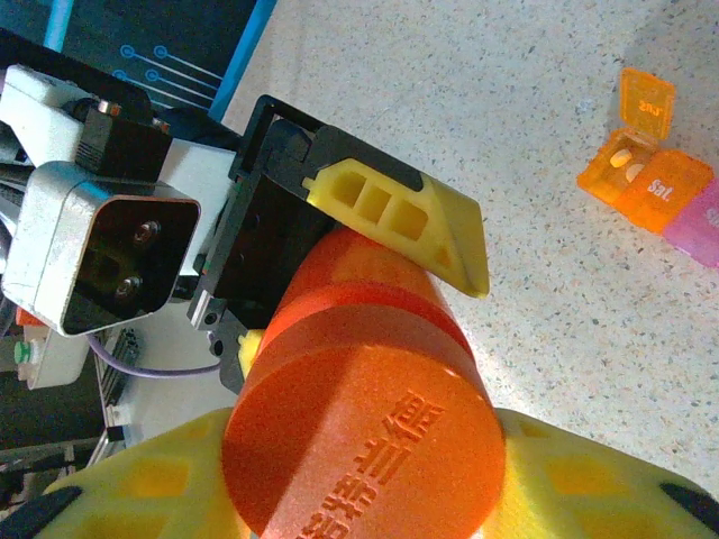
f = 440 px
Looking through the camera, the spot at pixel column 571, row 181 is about 28 cm away.
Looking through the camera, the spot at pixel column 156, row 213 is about 12 cm away.
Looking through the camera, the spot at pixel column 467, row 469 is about 7 cm away.
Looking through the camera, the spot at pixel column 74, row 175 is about 11 cm away.
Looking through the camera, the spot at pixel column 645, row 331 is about 24 cm away.
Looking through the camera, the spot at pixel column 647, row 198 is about 23 cm away.
